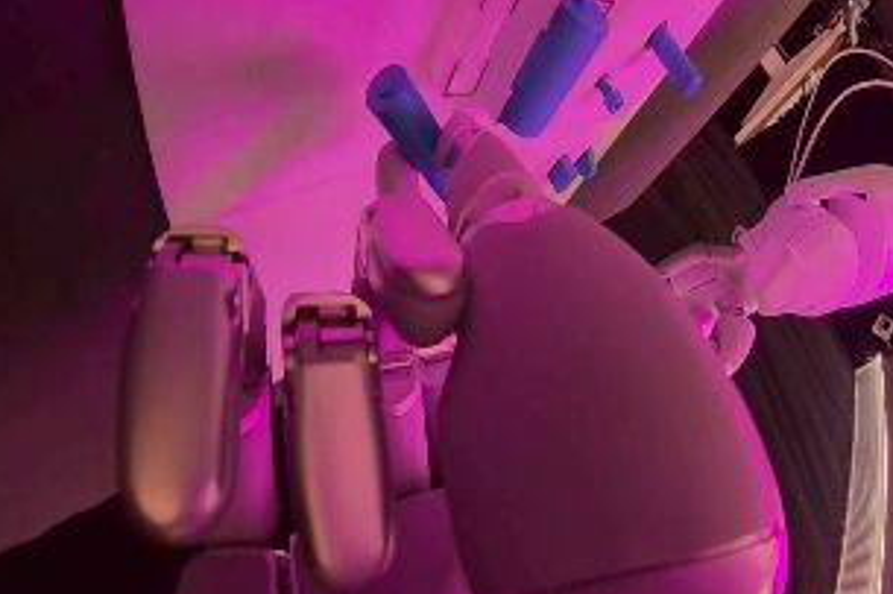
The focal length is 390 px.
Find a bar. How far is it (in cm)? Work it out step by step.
Position in the image: (554, 65)
Edge pixels: (532, 49), (576, 78)
Apparent span = √((576 − 532)² + (78 − 49)²) = 53 px
Physical span ≈ 2.3 cm
Distance = focal length × physical span / apparent span = 390 × 2.3 / 53 = 16.9 cm
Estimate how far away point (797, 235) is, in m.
0.311
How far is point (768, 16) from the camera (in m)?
0.407
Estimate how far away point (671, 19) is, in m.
0.252
